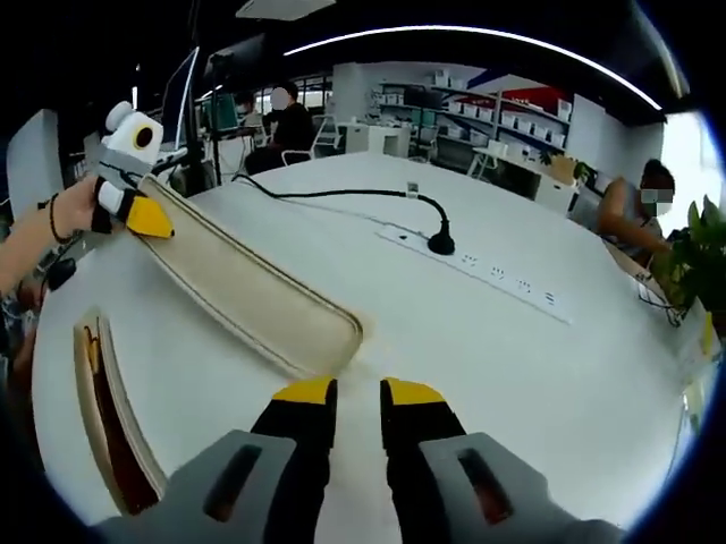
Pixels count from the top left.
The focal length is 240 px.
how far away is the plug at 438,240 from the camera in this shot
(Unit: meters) approx. 0.294 meters
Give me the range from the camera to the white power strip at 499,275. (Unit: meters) approx. 0.271 meters
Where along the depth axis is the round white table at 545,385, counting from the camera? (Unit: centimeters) approx. 14.5 centimeters
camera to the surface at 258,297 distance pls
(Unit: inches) approx. 5.9 inches
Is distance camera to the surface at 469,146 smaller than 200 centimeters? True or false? false
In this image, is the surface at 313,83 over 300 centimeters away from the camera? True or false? true
